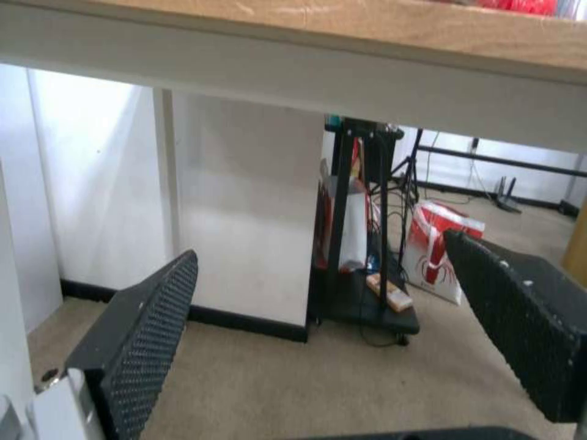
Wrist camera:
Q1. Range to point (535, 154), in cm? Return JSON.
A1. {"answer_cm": 270.4}

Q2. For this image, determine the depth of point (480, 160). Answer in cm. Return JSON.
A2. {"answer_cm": 268.4}

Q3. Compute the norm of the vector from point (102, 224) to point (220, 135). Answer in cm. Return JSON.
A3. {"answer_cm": 48.5}

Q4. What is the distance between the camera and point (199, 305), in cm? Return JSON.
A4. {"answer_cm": 103.5}

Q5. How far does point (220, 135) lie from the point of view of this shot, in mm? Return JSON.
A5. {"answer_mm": 861}

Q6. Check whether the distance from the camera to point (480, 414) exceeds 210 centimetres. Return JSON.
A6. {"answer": false}

